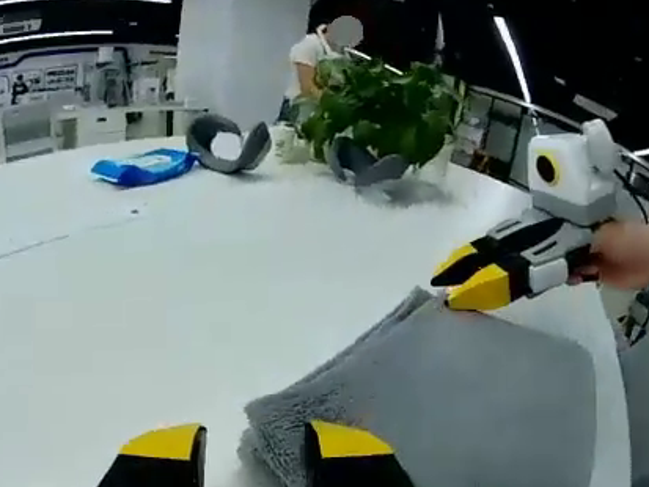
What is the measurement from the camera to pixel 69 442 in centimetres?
10.4

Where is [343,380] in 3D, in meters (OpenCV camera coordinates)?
(0.010, 0.064, 0.147)

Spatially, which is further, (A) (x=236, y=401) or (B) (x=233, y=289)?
(B) (x=233, y=289)

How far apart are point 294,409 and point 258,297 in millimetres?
138

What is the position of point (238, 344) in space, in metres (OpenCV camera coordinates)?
(-0.055, 0.065, 0.201)

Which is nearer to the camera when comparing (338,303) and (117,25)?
(338,303)

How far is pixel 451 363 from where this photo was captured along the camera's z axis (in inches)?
7.09

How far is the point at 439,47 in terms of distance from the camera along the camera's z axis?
5.656 feet

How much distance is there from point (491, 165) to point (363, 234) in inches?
259.40

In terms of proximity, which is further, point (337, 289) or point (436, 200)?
point (436, 200)

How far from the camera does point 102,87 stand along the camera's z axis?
2.446m

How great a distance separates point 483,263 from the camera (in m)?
0.262

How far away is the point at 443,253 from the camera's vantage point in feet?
1.397

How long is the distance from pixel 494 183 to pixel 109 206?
147.2cm

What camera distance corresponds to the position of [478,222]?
24.83 inches

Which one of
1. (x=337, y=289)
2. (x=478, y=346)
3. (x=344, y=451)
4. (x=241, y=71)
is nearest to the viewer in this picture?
(x=344, y=451)

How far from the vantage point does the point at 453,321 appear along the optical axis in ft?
0.713

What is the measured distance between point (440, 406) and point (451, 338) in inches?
2.34

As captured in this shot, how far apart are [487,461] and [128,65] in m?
6.611

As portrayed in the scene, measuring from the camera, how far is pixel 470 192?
93.4 cm

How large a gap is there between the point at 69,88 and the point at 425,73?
6296 mm

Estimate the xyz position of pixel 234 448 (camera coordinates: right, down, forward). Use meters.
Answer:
(-0.040, 0.097, 0.133)

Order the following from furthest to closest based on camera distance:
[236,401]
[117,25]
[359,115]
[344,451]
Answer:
1. [117,25]
2. [359,115]
3. [236,401]
4. [344,451]
